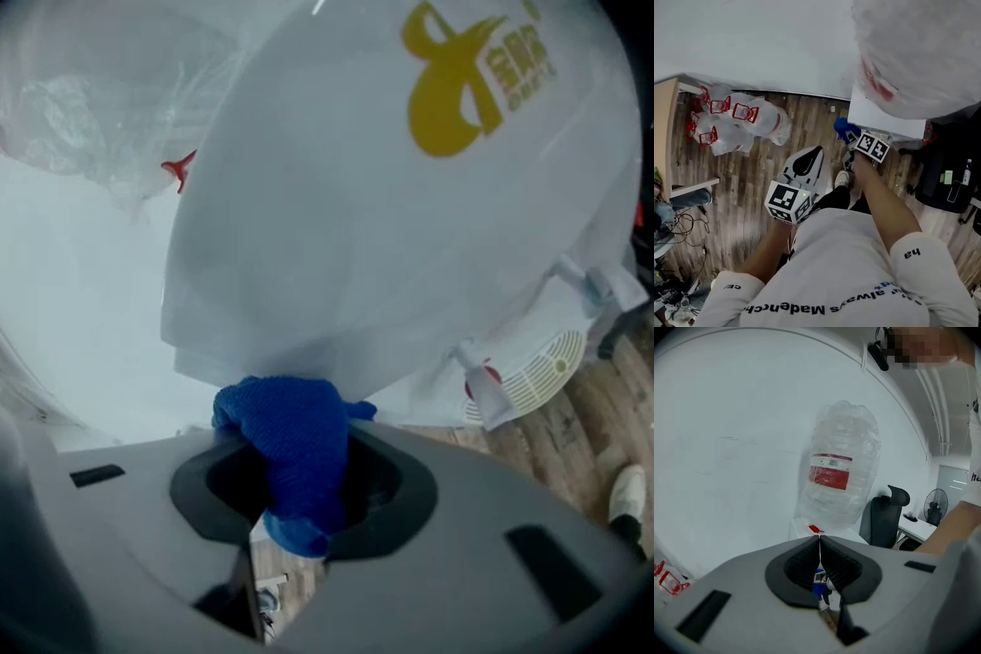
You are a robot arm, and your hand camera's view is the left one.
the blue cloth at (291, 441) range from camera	6.8 centimeters
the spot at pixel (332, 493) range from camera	6.4 centimeters
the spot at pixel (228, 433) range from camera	7.3 centimeters
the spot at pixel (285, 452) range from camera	6.6 centimeters
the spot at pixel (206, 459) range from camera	5.4 centimeters
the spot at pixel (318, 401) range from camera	8.1 centimeters
